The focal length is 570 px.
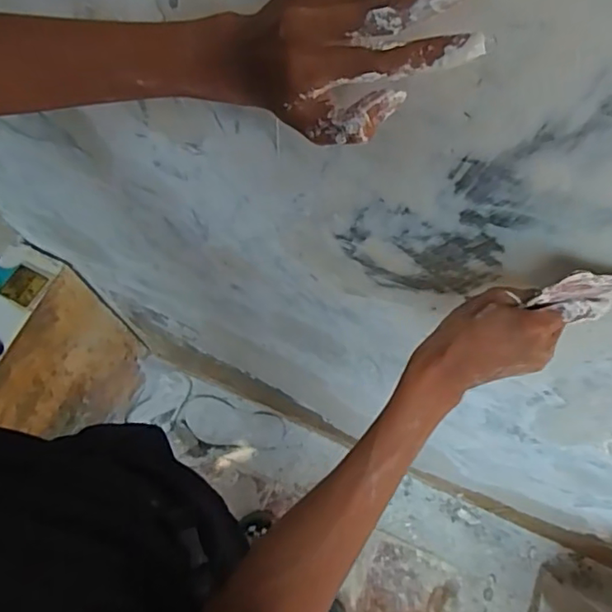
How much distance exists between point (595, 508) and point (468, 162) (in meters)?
0.87

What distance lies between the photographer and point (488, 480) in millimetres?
1169

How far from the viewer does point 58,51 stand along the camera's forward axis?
0.35 m

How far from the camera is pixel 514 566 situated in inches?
55.23

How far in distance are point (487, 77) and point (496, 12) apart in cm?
4.1

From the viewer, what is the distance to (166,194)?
2.237ft

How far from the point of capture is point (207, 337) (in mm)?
1191

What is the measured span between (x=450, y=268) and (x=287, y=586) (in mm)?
310

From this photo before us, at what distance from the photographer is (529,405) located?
0.75 meters

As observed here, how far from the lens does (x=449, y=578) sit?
1.40 metres

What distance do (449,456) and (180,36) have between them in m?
1.01

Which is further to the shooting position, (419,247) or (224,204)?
(224,204)

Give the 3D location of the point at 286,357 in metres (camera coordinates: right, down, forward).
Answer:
(-0.033, 0.094, 1.046)

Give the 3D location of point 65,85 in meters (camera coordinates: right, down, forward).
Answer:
(-0.153, -0.141, 0.370)

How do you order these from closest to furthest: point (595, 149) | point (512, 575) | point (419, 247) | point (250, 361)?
point (595, 149), point (419, 247), point (250, 361), point (512, 575)

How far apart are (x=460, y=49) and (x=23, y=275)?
104.7cm

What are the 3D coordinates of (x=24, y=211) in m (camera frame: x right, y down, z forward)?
(-0.484, -0.164, 1.010)

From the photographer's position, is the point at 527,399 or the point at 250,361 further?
the point at 250,361

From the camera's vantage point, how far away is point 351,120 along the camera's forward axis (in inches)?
11.69

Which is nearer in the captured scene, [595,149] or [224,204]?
[595,149]

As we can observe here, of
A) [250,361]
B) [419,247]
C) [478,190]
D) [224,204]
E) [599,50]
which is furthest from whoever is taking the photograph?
[250,361]

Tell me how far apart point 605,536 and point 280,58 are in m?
1.23

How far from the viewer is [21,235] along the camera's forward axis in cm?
112.0
